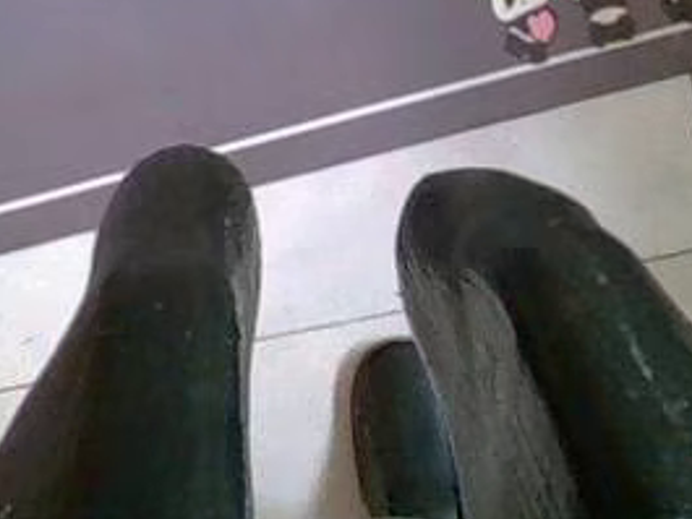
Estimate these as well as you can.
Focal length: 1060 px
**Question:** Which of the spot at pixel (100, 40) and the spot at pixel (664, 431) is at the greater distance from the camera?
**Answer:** spot at pixel (100, 40)

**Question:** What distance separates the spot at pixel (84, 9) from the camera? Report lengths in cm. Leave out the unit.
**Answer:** 63.1

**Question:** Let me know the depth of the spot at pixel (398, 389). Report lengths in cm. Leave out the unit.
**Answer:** 64.1

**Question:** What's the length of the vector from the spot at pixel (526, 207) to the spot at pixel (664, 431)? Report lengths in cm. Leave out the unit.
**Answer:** 2.3

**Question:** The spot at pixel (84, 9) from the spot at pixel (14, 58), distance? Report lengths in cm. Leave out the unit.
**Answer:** 5.3

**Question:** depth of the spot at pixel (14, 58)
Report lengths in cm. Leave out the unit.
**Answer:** 62.9

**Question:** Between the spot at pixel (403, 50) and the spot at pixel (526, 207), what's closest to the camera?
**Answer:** spot at pixel (526, 207)

